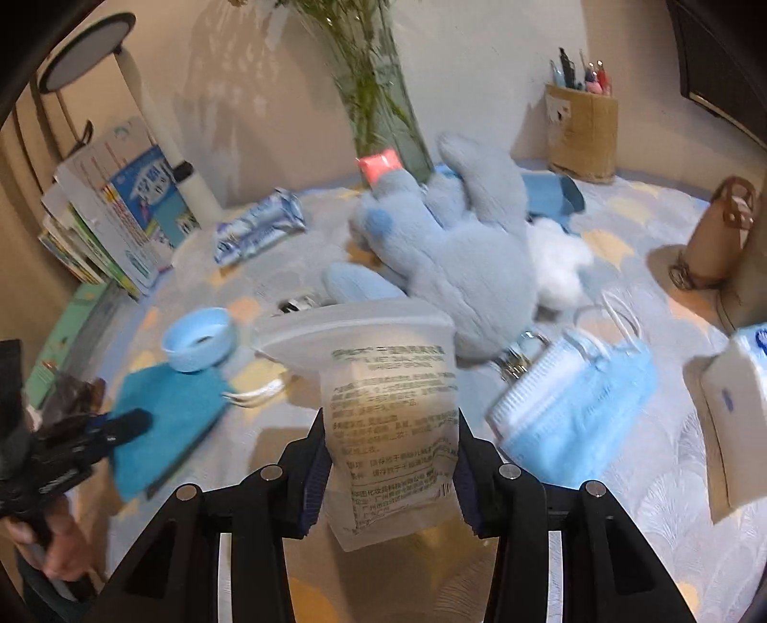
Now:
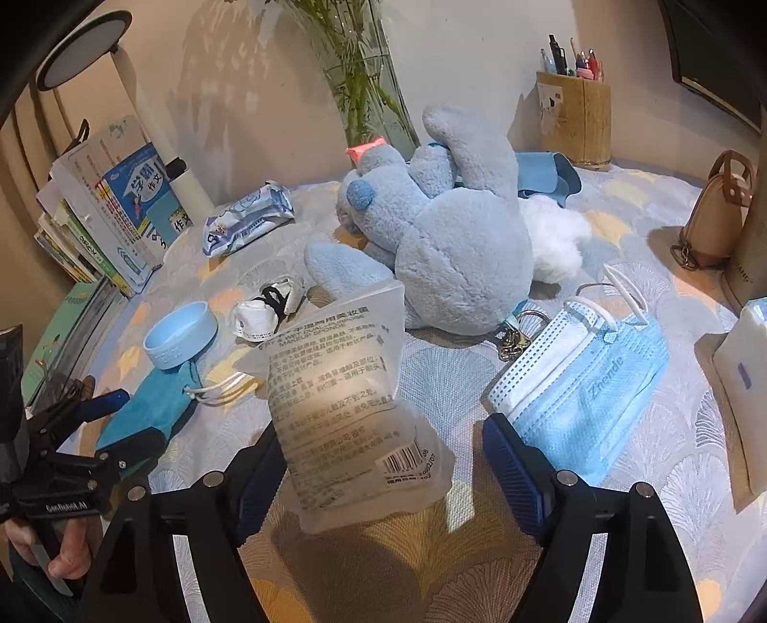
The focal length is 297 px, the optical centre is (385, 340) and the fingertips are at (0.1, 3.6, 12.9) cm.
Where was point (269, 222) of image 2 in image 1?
[280, 231]
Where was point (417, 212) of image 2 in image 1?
[432, 243]
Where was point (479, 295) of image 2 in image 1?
[488, 328]
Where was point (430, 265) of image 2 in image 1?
[444, 297]
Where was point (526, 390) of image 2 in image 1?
[525, 412]
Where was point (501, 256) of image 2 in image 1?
[509, 292]
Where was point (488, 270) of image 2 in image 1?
[497, 305]
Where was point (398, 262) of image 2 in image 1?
[413, 289]
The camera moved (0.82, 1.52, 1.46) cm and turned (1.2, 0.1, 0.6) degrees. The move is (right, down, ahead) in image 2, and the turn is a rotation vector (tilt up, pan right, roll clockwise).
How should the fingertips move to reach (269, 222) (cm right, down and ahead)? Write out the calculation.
In image 1: (280, 231)
Lens distortion: too large to triangulate
Depth by eye ~ 29.1 cm
Right of the camera ~ -12.9 cm
Down from the camera ~ -13.1 cm
Offset = (right, down, depth) - fingertips = (-12.9, -13.1, 29.1) - (0.1, 3.6, 12.9) = (-13.0, -16.7, 16.2) cm
Would closing now pinch that exact spot? no
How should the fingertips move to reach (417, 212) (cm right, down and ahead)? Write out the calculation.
In image 1: (432, 243)
Lens distortion: too large to triangulate
Depth by eye ~ 13.8 cm
Right of the camera ~ 1.6 cm
Down from the camera ~ -6.4 cm
Offset = (right, down, depth) - fingertips = (1.6, -6.4, 13.8) - (0.1, 3.6, 12.9) = (1.5, -10.0, 0.9) cm
Would closing now pinch that exact spot? no
